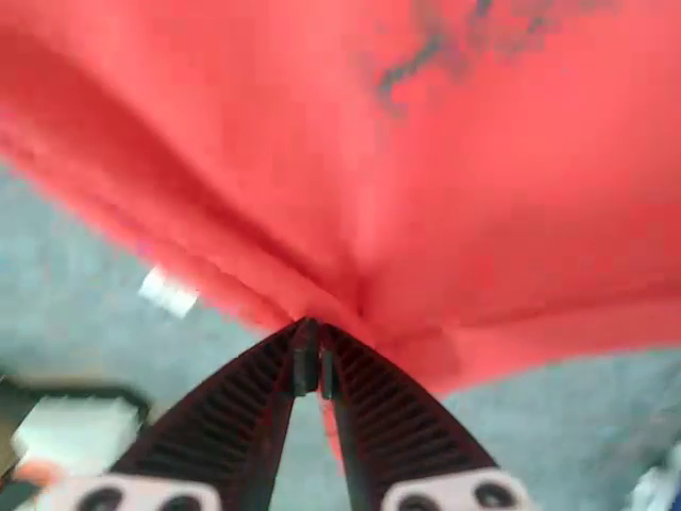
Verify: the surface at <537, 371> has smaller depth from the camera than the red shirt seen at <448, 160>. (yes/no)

no

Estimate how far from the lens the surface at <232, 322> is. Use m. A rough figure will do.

0.16m

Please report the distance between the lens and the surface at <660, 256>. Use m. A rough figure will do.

0.11m

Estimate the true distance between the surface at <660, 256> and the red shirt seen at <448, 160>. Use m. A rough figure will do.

0.05m

